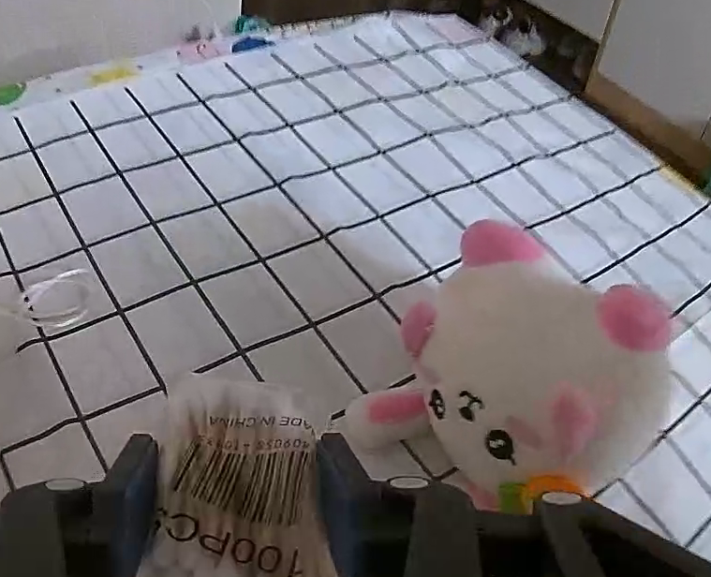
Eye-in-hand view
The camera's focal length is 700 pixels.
How far is the surface at (432, 347) from where the picture was taken? In millimeters, please.
274mm
Which is at a greater distance from the camera, the surface at (8, 559) or the surface at (583, 350)?
the surface at (583, 350)
Please compare the surface at (504, 67) and the surface at (81, 101) and say which is nearer to the camera.
the surface at (81, 101)
Not the pixel distance, the real one: how far is the surface at (8, 559) from the surface at (81, 101)? In millimeters, please.
404mm
Estimate the camera's range to the surface at (559, 66). In millimeters, please.
2230mm
Find the distance between the surface at (396, 414) and the surface at (559, 66). In millimeters, please.
2210mm
Estimate how far from the lens the surface at (396, 414) is. In millimeters, please.
287mm
